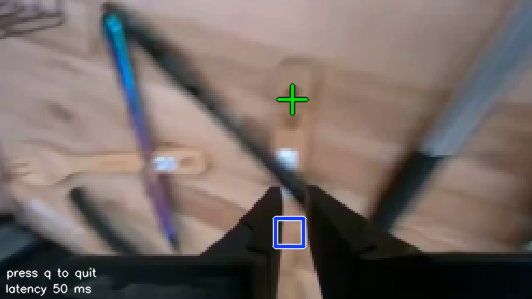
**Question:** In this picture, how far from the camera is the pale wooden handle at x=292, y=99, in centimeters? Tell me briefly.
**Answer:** It's roughly 18.2 centimetres from the lens.

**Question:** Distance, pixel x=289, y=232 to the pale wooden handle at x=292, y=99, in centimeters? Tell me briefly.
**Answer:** They're about 11.9 centimetres apart.

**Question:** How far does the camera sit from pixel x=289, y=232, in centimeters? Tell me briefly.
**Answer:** I'd estimate 23.6 centimetres.

